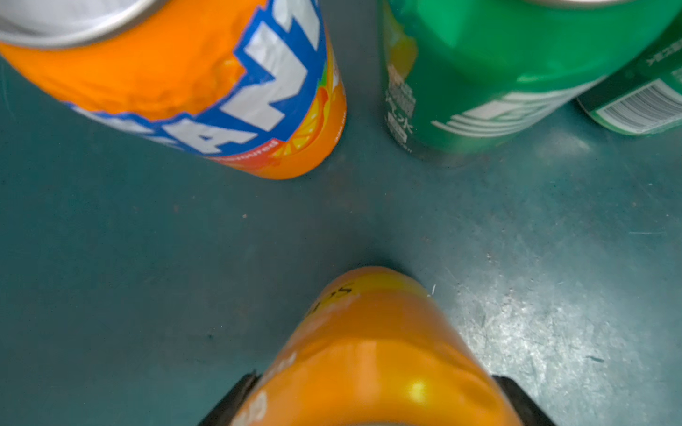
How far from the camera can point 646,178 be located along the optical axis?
0.138 metres

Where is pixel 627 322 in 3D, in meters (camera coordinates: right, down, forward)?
(0.141, 0.051, 0.138)

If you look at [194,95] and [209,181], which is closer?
[194,95]

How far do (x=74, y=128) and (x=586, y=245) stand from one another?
0.267 meters

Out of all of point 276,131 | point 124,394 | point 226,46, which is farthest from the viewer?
point 124,394

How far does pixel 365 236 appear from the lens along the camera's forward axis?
15.8cm

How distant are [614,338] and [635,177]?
0.075 metres

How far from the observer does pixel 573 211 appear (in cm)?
14.3

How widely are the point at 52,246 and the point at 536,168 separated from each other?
0.251 metres

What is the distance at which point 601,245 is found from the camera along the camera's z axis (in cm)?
14.1

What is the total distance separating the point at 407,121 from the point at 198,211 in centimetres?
11.8

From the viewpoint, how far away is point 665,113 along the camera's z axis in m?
0.110

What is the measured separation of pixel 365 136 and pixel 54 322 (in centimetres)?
18.4

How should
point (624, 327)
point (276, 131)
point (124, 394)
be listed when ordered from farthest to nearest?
point (124, 394) → point (624, 327) → point (276, 131)

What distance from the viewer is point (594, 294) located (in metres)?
0.141

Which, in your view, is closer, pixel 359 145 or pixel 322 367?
pixel 322 367

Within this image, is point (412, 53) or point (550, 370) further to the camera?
point (550, 370)

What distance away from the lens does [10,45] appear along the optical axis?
57 mm

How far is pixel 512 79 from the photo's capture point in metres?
0.057

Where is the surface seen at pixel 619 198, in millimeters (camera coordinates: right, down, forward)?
(138, -7, 140)

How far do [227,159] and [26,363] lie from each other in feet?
0.575

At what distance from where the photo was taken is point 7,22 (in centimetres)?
5.4

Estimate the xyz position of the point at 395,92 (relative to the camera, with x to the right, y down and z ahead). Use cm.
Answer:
(1.7, -3.5, 9.7)
